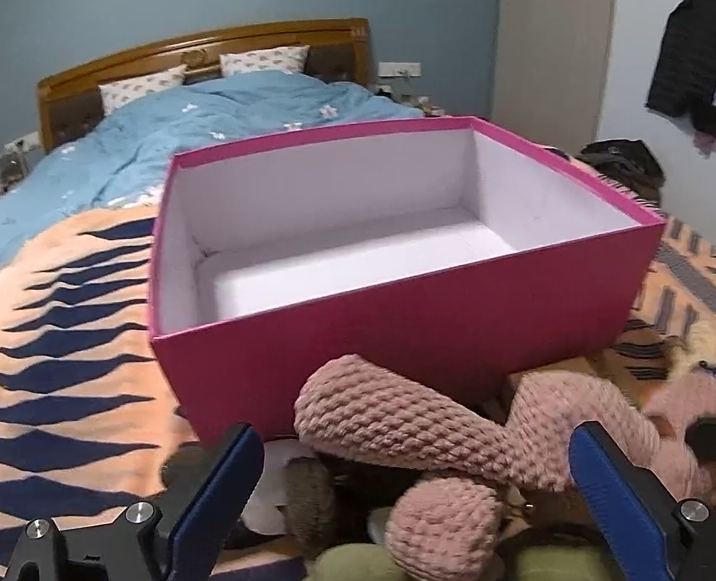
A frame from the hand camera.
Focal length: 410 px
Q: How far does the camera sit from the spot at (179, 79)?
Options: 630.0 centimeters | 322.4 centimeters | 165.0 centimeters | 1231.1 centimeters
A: 165.0 centimeters
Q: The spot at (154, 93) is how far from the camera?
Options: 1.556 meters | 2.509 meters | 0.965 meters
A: 1.556 meters
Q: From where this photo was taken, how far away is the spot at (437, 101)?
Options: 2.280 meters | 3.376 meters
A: 2.280 meters
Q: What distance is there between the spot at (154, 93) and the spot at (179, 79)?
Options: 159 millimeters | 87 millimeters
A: 159 millimeters
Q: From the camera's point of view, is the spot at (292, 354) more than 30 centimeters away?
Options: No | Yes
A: No
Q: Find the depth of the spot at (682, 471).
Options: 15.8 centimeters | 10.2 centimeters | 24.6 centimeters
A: 10.2 centimeters
